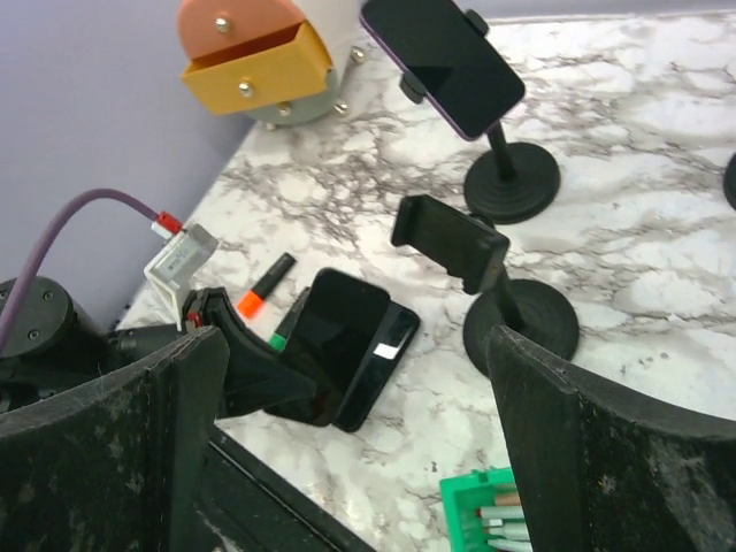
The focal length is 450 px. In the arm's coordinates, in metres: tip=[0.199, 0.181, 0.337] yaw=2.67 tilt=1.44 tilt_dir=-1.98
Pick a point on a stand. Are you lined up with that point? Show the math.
Stand: pixel (512, 183)
Where the gripper would land if lowered vertically: (517, 477)
Gap right in the picture ≈ 0.052 m
Gap up in the picture ≈ 0.309 m
Picture right, in the arm's axes = (cos(yaw), sin(yaw)) = (cos(2.67), sin(2.67)) = (-0.891, 0.454)
Picture up, in the arm's axes = (-sin(yaw), cos(yaw)) = (-0.454, -0.891)
Move = gap right × picture right + gap up × picture up = 0.052 × (-0.891, 0.454) + 0.309 × (-0.454, -0.891) = (-0.187, -0.252) m
Target = tip + move = (0.199, 0.181) + (-0.187, -0.252) = (0.012, -0.071) m
Distance to move = √((-0.187)² + (-0.252)²) = 0.314 m
Lined up (within 0.02 m)? 0.314 ≥ 0.02, so no
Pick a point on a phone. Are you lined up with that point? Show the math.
Phone: pixel (428, 37)
Where the gripper would land if lowered vertically: (517, 477)
Gap right in the picture ≈ 0.019 m, ignoring height (the point only appears left of the landing spot because of the viewpoint)
Gap up in the picture ≈ 0.305 m
Picture right, in the arm's axes = (cos(yaw), sin(yaw)) = (cos(2.67), sin(2.67)) = (-0.891, 0.454)
Picture up, in the arm's axes = (-sin(yaw), cos(yaw)) = (-0.454, -0.891)
Move = gap right × picture right + gap up × picture up = 0.019 × (-0.891, 0.454) + 0.305 × (-0.454, -0.891) = (-0.155, -0.263) m
Target = tip + move = (0.199, 0.181) + (-0.155, -0.263) = (0.044, -0.082) m
Distance to move = √((-0.155)² + (-0.263)²) = 0.305 m
Lined up (within 0.02 m)? 0.305 ≥ 0.02, so no
